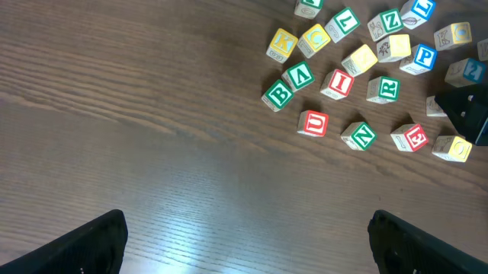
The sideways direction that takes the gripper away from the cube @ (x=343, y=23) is left.
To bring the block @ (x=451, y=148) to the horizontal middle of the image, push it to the left.
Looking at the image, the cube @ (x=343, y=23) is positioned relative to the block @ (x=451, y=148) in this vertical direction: up.
